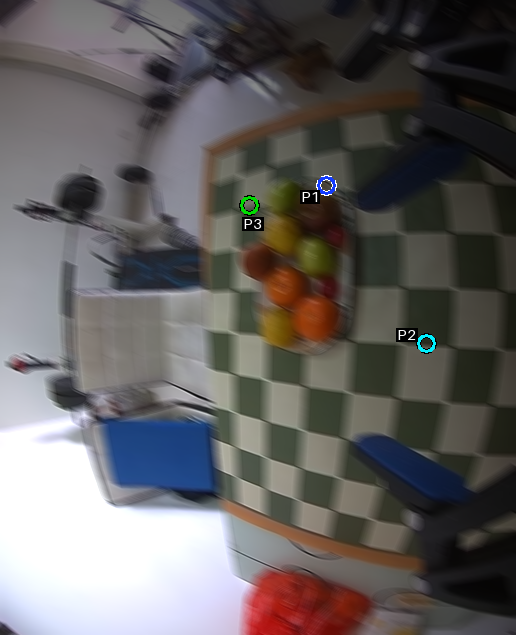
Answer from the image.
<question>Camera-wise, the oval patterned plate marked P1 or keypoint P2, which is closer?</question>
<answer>keypoint P2</answer>
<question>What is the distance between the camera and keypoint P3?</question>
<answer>about 48.5 cm</answer>
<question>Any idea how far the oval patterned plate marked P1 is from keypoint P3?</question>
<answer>about 16.5 cm</answer>
